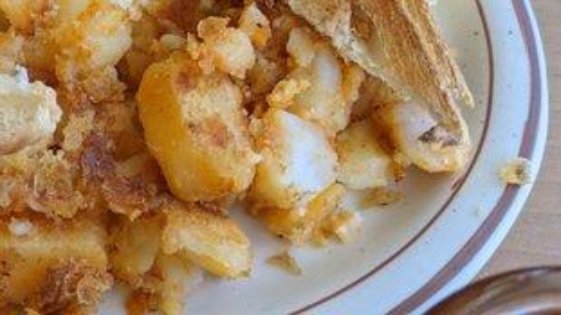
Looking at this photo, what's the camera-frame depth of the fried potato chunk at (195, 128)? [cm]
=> 48.0 cm.
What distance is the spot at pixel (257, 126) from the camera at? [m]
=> 0.490 m.
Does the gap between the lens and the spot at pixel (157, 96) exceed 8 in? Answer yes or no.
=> Yes.
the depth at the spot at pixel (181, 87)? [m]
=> 0.484 m.
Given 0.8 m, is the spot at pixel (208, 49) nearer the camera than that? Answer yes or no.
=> Yes.
